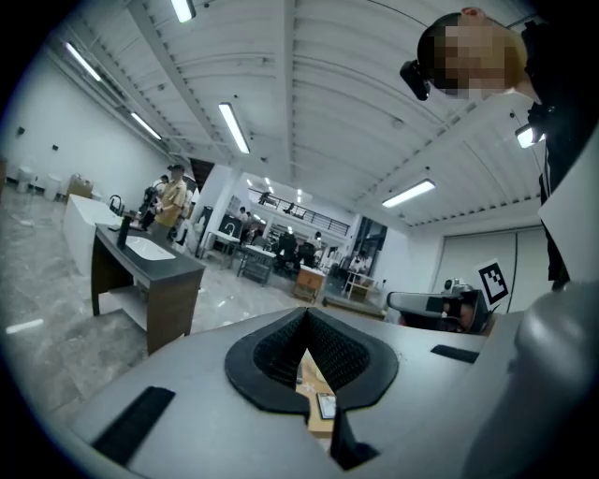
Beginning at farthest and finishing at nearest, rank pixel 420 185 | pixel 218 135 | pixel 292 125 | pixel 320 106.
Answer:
1. pixel 218 135
2. pixel 292 125
3. pixel 420 185
4. pixel 320 106

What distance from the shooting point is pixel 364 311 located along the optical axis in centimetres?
321.0

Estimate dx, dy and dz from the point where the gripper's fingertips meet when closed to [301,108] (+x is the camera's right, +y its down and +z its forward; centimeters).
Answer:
(-4.0, -182.2, 143.6)

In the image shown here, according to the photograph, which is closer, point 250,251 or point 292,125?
point 292,125

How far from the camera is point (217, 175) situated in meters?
3.71

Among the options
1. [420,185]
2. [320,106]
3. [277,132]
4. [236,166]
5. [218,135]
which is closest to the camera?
[320,106]

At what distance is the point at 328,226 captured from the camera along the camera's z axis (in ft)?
16.64

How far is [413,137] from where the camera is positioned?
1310 mm

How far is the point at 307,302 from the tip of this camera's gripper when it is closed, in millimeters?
3340

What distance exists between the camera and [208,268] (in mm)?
2735

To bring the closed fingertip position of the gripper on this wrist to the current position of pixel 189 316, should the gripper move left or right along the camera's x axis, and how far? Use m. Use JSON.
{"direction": "left", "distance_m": 0.858}

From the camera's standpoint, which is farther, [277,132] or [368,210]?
[368,210]

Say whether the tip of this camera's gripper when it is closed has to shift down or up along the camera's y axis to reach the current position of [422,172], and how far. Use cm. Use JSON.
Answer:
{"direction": "up", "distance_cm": 108.1}

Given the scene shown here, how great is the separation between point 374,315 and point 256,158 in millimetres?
4997

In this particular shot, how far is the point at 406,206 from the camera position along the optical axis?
2.86m

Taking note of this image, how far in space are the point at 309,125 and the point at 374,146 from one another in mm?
1024

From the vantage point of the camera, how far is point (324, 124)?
5.637ft

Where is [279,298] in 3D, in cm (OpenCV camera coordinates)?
(-51.2, 126.1, 277.8)

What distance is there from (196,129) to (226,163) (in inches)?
49.29

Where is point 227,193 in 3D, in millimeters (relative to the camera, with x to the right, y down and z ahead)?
(-2020, -1192, 3411)

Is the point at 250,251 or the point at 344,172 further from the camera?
the point at 250,251

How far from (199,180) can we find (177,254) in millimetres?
4976

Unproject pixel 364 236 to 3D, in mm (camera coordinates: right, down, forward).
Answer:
(2258, -68, 5077)

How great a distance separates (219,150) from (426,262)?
5780 millimetres

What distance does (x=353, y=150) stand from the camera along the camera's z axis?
201.4 centimetres

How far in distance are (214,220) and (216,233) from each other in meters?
0.39

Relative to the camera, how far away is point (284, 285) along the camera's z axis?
3440 mm
